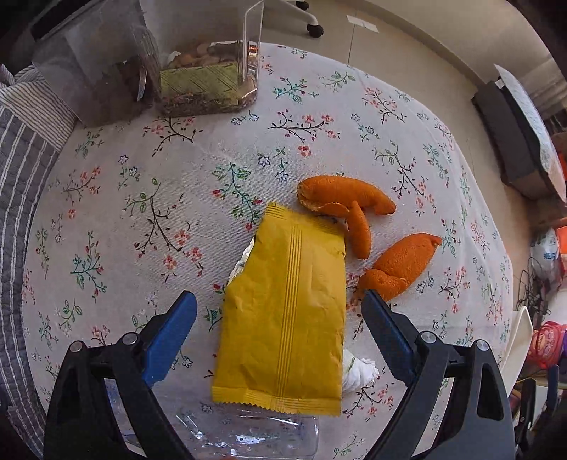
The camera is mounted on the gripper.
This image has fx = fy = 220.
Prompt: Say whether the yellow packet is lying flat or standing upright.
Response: The yellow packet is lying flat.

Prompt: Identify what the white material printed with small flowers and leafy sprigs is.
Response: It is a floral tablecloth or similar table covering.

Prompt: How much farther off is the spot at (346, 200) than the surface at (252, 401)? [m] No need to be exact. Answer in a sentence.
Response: It's 0.05 meters farther away.

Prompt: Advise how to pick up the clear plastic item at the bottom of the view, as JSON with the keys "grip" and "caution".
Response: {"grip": "gentle pinch across its sides", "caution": "thin clear plastic may crush and its edges are hard to see, and the yellow packet partly covers it"}

